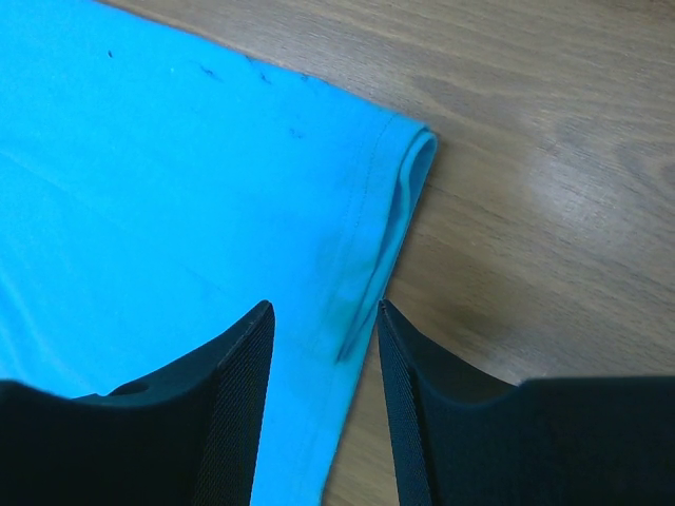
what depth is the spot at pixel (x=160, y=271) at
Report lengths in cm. I'd estimate 22.0 centimetres.
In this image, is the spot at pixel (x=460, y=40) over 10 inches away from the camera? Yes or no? No.
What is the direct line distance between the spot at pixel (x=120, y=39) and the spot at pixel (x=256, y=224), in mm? My estimate is 116 millimetres.
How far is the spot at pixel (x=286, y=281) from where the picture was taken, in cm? Roughly 19.7 centimetres from the viewpoint.
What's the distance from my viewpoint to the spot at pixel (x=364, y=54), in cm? The depth is 17.0 centimetres.
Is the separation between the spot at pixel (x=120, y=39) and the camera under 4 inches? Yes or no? No.
